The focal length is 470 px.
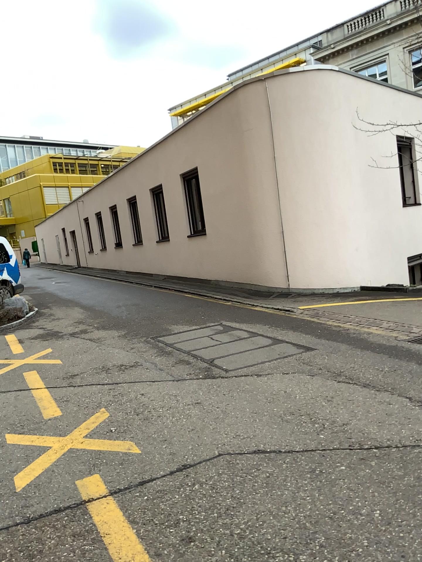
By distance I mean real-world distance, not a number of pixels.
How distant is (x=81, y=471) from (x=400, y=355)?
126 inches

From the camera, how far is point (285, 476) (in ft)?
8.77

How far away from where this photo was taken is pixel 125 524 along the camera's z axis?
2.35 metres

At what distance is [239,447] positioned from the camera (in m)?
3.07

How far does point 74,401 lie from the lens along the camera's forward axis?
418 centimetres

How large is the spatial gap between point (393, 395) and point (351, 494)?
4.73 ft

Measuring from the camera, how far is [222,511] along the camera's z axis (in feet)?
7.88

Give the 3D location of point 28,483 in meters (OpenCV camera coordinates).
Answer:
(-1.10, 1.26, 2.83)

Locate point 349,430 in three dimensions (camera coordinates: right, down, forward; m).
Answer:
(0.95, 1.06, 3.18)

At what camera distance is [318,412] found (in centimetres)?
351

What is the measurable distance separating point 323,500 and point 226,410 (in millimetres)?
1387

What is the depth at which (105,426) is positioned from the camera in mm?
3561

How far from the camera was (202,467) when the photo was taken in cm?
285

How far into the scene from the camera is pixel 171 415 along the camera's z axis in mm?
3719

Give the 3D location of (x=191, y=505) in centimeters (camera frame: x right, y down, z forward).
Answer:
(-10, 122, 248)
